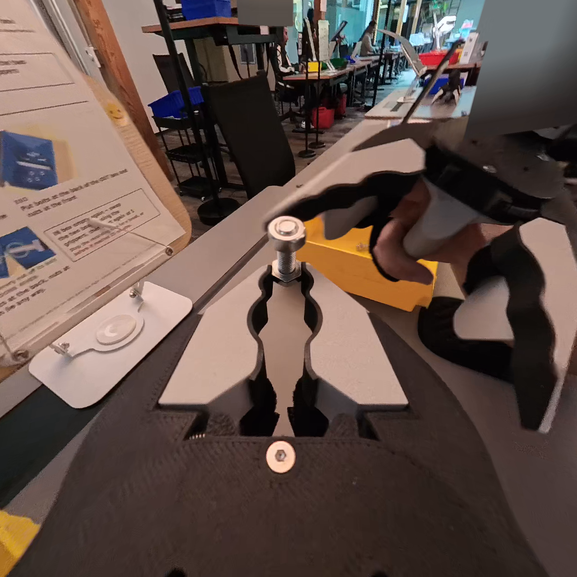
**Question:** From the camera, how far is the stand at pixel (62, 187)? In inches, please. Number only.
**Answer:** 10.7

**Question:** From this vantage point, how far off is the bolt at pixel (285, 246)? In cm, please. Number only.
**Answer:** 10.9

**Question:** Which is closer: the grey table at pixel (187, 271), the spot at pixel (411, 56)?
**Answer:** grey table at pixel (187, 271)

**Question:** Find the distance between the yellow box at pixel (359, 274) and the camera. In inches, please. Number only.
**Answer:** 16.5

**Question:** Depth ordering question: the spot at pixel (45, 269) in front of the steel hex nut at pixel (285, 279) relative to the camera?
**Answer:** nope

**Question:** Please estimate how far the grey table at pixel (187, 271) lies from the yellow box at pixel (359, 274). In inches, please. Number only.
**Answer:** 14.6

